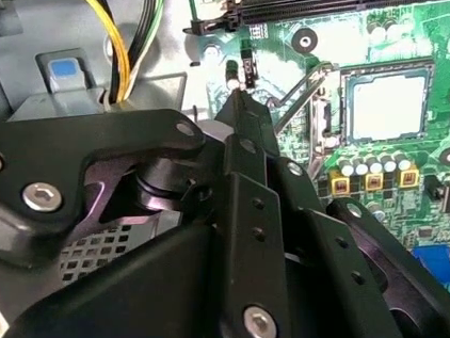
> the cpu how wide
Roughly is fine.
Measured across, the cpu comes to 38mm.
